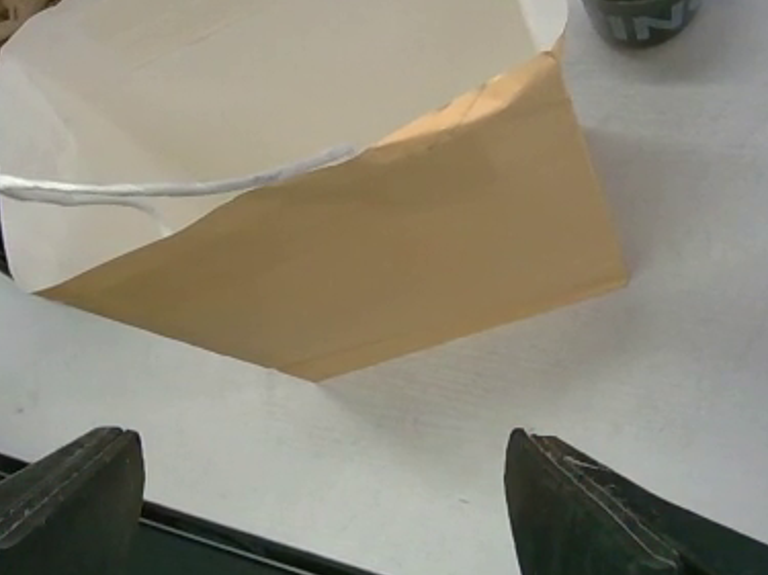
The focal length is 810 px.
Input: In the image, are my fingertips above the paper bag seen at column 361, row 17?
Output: no
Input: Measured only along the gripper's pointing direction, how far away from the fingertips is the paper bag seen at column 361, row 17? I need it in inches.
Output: roughly 9.6 inches
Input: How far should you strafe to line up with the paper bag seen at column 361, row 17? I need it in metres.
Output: right by 0.020 metres
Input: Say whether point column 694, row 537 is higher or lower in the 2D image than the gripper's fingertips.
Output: lower
